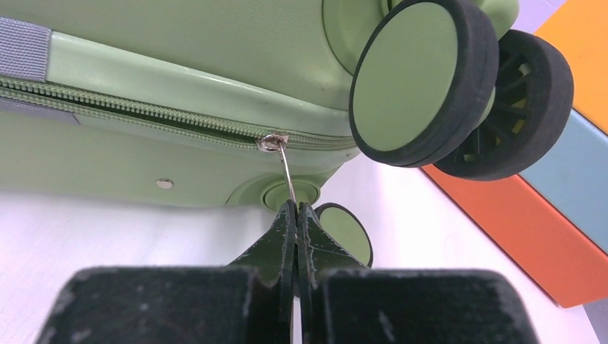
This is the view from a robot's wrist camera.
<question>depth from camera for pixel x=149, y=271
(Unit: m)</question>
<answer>0.034m</answer>
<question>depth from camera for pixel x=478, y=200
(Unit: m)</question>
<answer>0.359m</answer>
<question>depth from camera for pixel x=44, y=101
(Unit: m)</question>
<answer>0.121m</answer>
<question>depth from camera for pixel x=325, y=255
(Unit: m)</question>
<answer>0.084m</answer>
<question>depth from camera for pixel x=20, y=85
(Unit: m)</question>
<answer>0.117m</answer>
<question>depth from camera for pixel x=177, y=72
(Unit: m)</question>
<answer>0.126m</answer>
